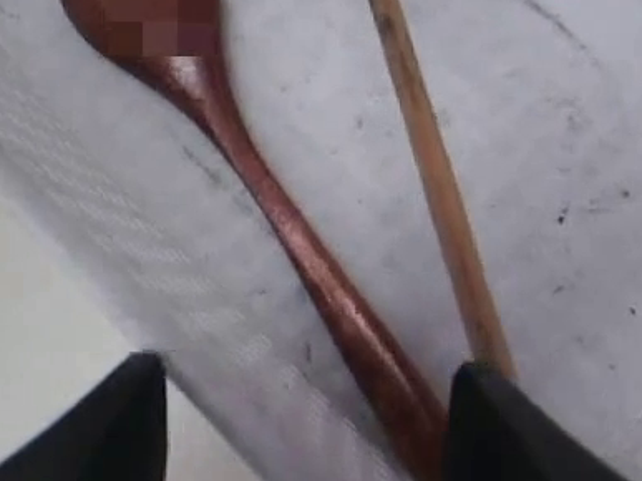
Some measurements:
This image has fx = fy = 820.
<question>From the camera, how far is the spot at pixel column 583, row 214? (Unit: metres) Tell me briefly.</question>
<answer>The spot at pixel column 583, row 214 is at a depth of 0.21 m.</answer>
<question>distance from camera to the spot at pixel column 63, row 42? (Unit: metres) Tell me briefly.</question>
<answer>The camera is separated from the spot at pixel column 63, row 42 by 0.22 m.</answer>
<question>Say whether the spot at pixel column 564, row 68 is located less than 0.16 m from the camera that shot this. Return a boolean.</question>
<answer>False</answer>
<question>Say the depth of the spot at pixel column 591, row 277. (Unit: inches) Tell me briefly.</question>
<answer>The z-distance from the camera to the spot at pixel column 591, row 277 is 8 in.</answer>
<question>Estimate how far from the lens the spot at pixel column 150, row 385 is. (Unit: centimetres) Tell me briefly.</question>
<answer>The camera is separated from the spot at pixel column 150, row 385 by 10 cm.</answer>
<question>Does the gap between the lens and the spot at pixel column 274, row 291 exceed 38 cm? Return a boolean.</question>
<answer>False</answer>
